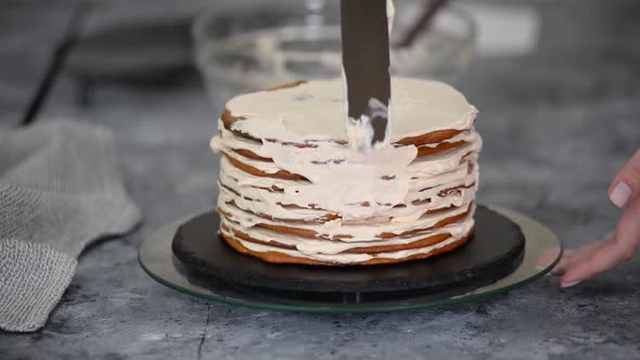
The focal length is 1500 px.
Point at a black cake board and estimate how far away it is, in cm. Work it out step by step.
Position in the image: (378, 278)
Edges: (182, 261), (521, 258)
Size in pixels = √((521 - 182)² + (261 - 258)²) = 339 px
Physical size ≈ 24.1 cm
Depth = focal length × physical size / size in pixels = 1500 × 24.1 / 339 = 106.6 cm
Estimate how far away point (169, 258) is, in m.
1.131
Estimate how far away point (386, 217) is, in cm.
106.2
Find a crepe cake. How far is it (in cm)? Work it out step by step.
Position in the image: (342, 180)
Edges: (220, 178), (476, 174)
Size in pixels = √((476 - 220)² + (178 - 174)²) = 256 px
Physical size ≈ 18.2 cm
Depth = focal length × physical size / size in pixels = 1500 × 18.2 / 256 = 106.6 cm
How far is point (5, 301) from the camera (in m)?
1.093
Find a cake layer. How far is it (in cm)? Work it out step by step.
Position in the image: (329, 111)
Edges: (225, 117), (474, 108)
Size in pixels = √((474 - 225)² + (117 - 108)²) = 249 px
Physical size ≈ 18.2 cm
Depth = focal length × physical size / size in pixels = 1500 × 18.2 / 249 = 109.6 cm
